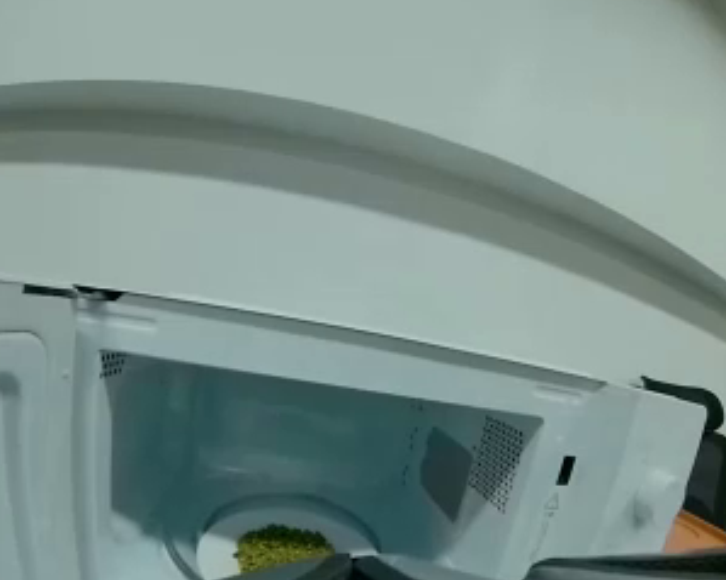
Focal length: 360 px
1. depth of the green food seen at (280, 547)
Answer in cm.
roughly 27 centimetres
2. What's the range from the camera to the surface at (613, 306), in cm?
roughly 108 centimetres
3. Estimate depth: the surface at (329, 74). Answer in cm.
roughly 81 centimetres
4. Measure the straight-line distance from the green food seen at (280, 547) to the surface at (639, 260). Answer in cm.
roughly 138 centimetres
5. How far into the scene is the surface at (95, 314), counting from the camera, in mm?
roughly 175 millimetres
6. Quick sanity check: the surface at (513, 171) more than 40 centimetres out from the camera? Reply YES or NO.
YES
